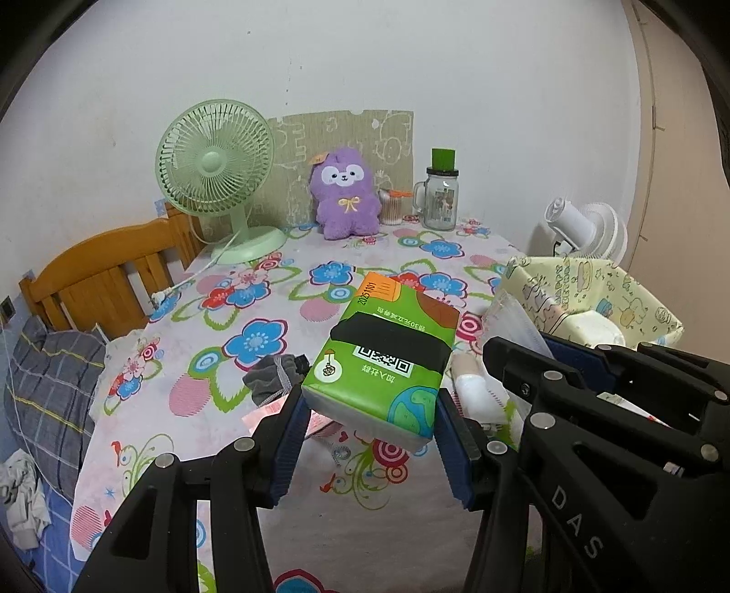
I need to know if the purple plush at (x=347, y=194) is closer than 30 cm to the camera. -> No.
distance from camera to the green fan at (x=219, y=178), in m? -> 0.376
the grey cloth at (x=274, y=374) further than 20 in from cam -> No.
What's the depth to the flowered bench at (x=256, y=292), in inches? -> 16.4
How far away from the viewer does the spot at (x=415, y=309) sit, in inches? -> 5.1
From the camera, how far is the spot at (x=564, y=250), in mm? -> 678
